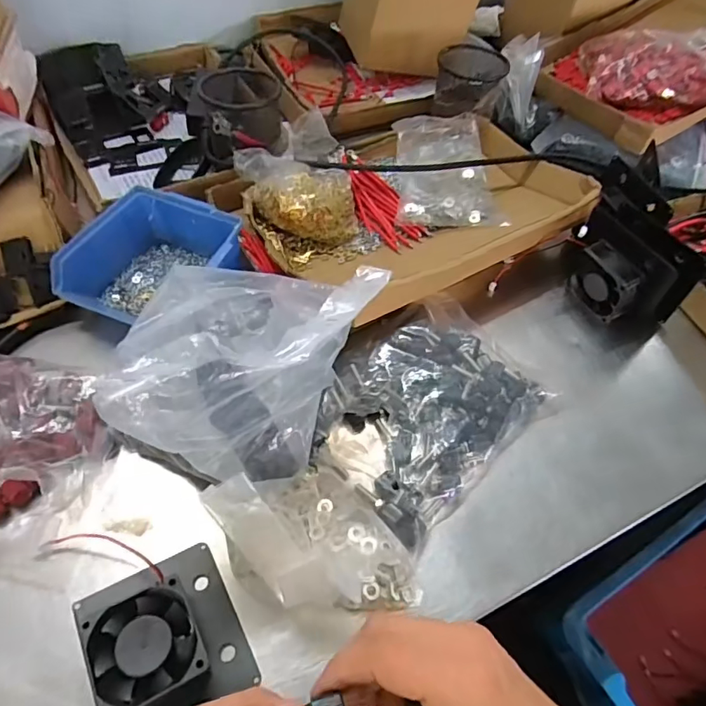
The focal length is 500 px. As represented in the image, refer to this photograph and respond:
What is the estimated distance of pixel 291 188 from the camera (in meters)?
0.48

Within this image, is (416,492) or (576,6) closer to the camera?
(416,492)

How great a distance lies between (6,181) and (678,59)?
0.79 meters

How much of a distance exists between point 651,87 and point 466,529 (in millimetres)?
633

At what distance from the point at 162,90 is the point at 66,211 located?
0.894 ft

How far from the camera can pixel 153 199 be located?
1.590 feet

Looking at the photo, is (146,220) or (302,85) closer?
(146,220)

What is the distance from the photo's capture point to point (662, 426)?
43.0cm

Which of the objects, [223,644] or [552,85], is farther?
[552,85]

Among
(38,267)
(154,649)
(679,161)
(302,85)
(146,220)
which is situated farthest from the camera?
(302,85)

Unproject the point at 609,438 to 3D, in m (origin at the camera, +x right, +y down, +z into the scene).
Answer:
(0.219, 0.073, 0.425)

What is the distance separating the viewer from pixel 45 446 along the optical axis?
37.0 centimetres

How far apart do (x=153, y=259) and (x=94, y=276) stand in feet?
0.20

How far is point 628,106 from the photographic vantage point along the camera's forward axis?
0.64m

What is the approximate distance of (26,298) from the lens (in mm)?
467

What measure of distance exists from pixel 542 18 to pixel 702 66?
25.0 cm

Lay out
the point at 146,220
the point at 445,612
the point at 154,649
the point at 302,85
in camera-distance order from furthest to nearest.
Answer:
the point at 302,85 > the point at 146,220 > the point at 445,612 > the point at 154,649

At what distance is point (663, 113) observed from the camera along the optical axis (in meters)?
0.64

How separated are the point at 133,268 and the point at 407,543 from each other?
0.37m

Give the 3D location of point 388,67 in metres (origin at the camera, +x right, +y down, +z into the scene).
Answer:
(0.052, -0.414, 0.723)

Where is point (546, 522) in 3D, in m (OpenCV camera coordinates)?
(0.148, 0.129, 0.379)

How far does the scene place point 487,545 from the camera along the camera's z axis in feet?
1.20

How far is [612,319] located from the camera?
1.605ft
